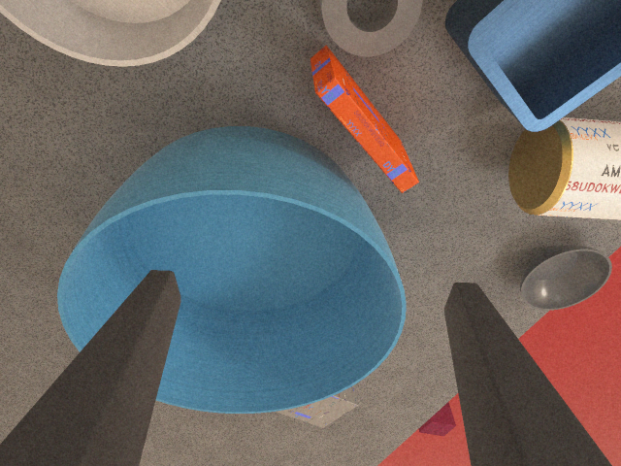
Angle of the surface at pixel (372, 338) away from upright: 4 deg
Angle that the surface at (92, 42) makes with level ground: 78 deg
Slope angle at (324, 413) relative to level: 0 deg
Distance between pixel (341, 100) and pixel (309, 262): 200 mm
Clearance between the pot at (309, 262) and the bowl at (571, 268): 153 mm
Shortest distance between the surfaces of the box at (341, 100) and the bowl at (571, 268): 185 mm
